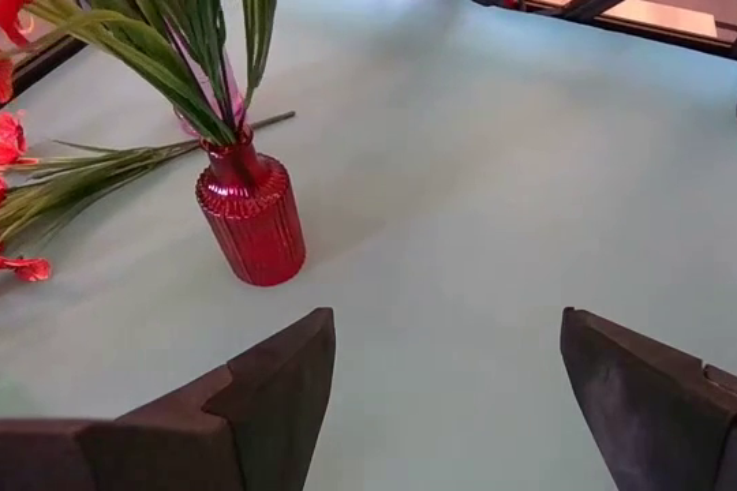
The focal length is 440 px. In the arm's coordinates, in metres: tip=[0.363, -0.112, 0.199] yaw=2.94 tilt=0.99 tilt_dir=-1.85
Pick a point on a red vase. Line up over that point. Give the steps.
Red vase: pixel (246, 198)
Where the gripper would land: (394, 474)
Offset right in the picture: about -0.101 m
Offset up in the picture: about 0.140 m
Picture right, in the arm's axes = (cos(yaw), sin(yaw)) = (cos(2.94), sin(2.94)) = (-0.980, 0.200)
Picture up, in the arm's axes = (-sin(yaw), cos(yaw)) = (-0.200, -0.980)
Move = offset right * picture right + offset up * picture up = -0.101 * (-0.980, 0.200) + 0.140 * (-0.200, -0.980) = (0.071, -0.157) m
Goal = tip + move = (0.363, -0.112) + (0.071, -0.157) = (0.434, -0.269) m
Distance to move = sqrt(0.071^2 + (-0.157)^2) = 0.172 m
Lined up before the move (within 0.02 m)? 0.172 >= 0.02, so no
